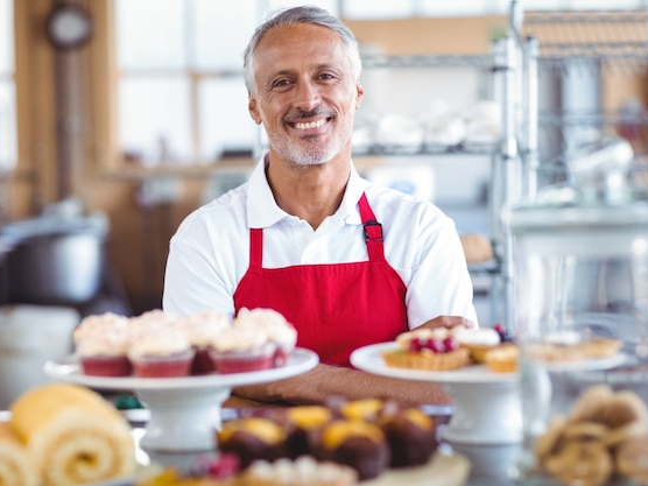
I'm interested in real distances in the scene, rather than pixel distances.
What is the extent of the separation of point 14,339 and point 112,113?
4.31m

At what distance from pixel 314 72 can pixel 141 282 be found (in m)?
7.30

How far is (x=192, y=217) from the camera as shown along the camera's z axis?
207cm

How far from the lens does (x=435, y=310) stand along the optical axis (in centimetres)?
192

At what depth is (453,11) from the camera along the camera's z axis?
8689 mm

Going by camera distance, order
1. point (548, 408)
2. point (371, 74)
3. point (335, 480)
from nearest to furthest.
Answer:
1. point (335, 480)
2. point (548, 408)
3. point (371, 74)

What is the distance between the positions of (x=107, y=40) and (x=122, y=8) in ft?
1.50

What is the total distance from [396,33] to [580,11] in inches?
200

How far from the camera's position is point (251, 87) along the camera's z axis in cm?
215

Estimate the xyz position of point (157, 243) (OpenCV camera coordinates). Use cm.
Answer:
(-152, 0, 897)

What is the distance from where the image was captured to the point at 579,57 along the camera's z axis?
343 centimetres

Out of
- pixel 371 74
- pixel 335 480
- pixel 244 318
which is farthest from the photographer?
pixel 371 74

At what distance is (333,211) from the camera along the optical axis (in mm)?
2063

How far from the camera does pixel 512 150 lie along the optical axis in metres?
3.44

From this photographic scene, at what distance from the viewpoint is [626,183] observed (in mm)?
1075

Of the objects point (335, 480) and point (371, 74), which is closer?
point (335, 480)

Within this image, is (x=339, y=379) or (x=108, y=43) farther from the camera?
(x=108, y=43)

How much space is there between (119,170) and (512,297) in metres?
6.04

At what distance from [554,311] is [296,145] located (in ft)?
3.16

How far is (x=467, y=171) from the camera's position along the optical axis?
845 centimetres

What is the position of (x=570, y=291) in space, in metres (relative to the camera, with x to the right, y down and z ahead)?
(0.29, 0.06, 1.15)

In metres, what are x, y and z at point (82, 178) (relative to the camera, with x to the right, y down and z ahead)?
(-2.20, -0.58, 8.94)

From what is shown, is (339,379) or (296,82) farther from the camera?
(296,82)
